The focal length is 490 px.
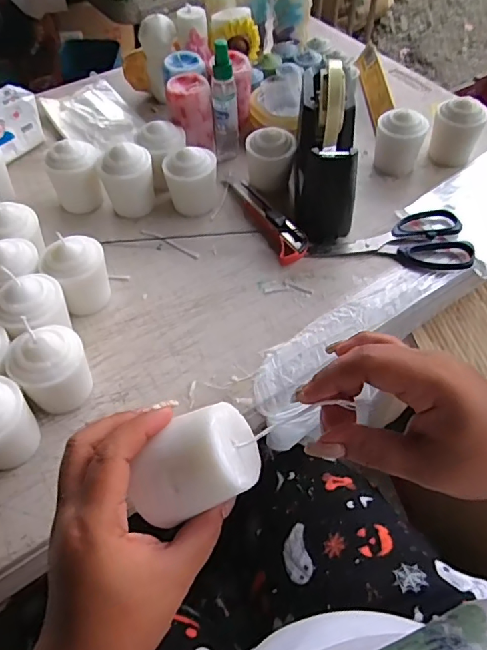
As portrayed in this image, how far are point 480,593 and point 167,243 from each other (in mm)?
446

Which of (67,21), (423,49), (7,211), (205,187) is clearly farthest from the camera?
(423,49)

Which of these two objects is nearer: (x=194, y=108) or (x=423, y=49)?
(x=194, y=108)

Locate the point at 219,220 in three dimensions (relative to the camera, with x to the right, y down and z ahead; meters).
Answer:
(-0.028, -0.118, 0.556)

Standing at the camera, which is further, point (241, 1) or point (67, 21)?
point (67, 21)

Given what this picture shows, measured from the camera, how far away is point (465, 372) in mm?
239

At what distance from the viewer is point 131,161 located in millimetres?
520

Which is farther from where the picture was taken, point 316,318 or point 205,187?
point 205,187

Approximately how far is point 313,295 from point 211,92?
27.2cm

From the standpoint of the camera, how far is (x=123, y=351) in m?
0.450

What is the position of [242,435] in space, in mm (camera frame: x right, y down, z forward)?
(-1, 62, 276)

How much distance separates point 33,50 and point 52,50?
4.9cm

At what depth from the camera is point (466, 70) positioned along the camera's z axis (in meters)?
2.255

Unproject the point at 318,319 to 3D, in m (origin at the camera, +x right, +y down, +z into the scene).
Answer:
(0.071, -0.005, 0.467)

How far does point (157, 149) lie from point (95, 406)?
0.975 ft

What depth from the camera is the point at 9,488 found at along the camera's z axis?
0.374 meters

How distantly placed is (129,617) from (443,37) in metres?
2.861

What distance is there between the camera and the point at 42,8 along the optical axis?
1.094 m

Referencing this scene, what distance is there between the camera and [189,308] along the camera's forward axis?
48.0 centimetres

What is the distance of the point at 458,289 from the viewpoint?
20.27 inches

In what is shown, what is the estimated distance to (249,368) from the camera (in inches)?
17.17

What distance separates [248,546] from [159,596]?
29.7cm

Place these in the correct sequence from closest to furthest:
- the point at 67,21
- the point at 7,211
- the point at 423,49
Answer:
the point at 7,211, the point at 67,21, the point at 423,49
